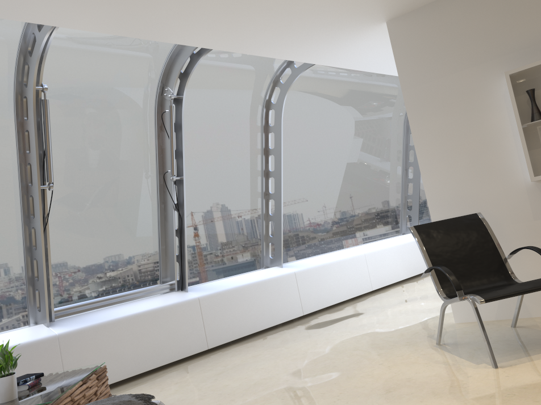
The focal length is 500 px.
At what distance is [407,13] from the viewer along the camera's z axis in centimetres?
473

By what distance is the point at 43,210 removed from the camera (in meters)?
4.62

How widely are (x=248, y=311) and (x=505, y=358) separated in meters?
3.19

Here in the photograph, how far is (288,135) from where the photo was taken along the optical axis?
7.04 meters

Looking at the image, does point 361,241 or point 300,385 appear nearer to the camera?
point 300,385

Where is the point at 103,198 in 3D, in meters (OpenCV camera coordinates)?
(-1.74, -0.04, 5.21)

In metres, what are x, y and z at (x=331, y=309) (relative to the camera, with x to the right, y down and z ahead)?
(0.83, 1.47, 6.88)

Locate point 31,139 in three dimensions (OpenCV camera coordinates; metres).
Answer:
(-2.12, -0.56, 4.44)

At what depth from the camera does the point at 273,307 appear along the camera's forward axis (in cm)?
621

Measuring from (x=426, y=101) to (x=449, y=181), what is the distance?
0.77m

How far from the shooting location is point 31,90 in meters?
4.33

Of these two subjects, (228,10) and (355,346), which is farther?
(355,346)

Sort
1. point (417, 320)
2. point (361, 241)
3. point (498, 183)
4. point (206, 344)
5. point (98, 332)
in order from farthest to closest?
point (361, 241) > point (206, 344) > point (417, 320) > point (98, 332) > point (498, 183)

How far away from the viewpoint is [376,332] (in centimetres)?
490

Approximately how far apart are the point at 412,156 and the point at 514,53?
202 inches

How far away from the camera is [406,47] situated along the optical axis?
4.76 m

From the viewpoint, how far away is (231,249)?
6479 millimetres

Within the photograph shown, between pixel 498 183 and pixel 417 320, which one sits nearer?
pixel 498 183

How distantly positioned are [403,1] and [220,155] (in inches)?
109

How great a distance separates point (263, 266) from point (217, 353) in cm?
171

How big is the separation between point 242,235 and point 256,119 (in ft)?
5.01

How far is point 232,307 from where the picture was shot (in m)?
5.80

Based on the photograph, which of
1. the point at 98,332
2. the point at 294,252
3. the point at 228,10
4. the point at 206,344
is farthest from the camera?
the point at 294,252
